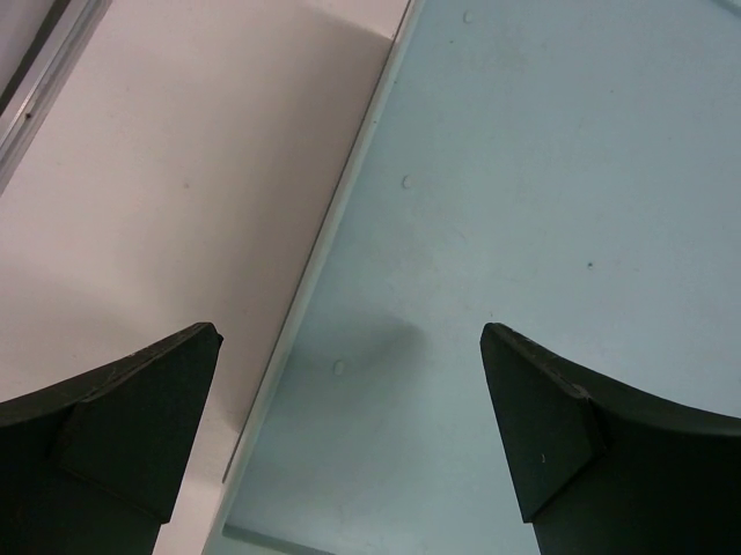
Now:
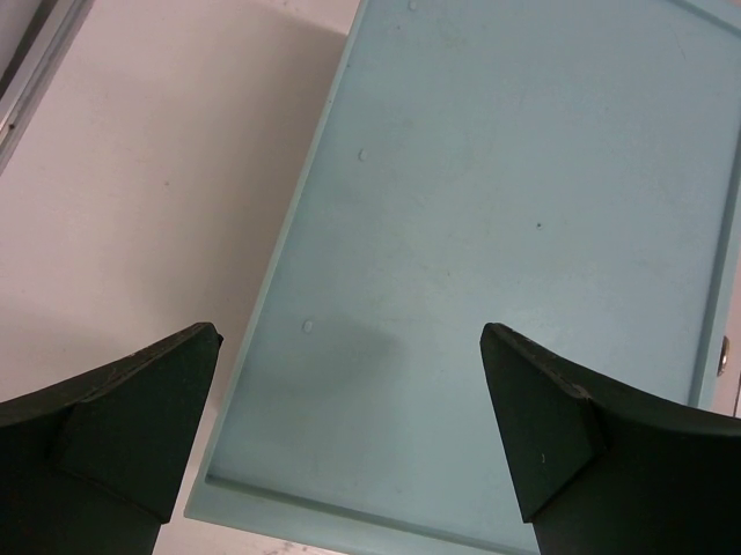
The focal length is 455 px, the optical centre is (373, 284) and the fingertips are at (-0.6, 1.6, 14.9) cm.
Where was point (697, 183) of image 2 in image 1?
out of view
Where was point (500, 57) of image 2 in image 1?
[561, 80]
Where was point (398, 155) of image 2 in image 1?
[445, 183]
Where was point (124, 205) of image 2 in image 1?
[141, 205]
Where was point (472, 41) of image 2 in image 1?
[532, 60]
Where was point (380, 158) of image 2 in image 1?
[425, 186]
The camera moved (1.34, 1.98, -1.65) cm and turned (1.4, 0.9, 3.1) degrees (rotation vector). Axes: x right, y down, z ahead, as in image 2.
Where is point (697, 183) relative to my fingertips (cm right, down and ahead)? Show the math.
Same point in image 1: out of view, so can't triangulate
Depth ~ 24.2 cm
Right of the camera ~ 17.5 cm
Down from the camera ~ -5.5 cm
Offset = (right, down, depth) - fingertips = (17.5, -5.5, 24.2) - (-0.6, 1.6, 14.9) = (18.1, -7.1, 9.3) cm
Between the fingers? no
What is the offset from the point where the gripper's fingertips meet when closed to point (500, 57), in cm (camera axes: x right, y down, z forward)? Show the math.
Same point in image 1: (561, 80)
Lens distortion: small
Without the rotation = (561, 80) rotated by (-1.4, -0.9, -3.1) degrees = (540, 85)
Parallax in x = 540 - 500 = 40 px
Pixels from centre = 540 - 373 = 167 px
Depth = (focal length * move right - pixels from centre * move ahead) / parallax = (455 * 1.34 - 167 * (-1.65)) / 40 = (609.7 - (-275.55)) / 40 = 885.25 / 40 = 22.1 cm
Right of the camera ~ 6.2 cm
Down from the camera ~ -11.2 cm
Offset = (right, down, depth) - fingertips = (6.2, -11.2, 22.1) - (-0.6, 1.6, 14.9) = (6.8, -12.8, 7.2) cm
Between the fingers? no
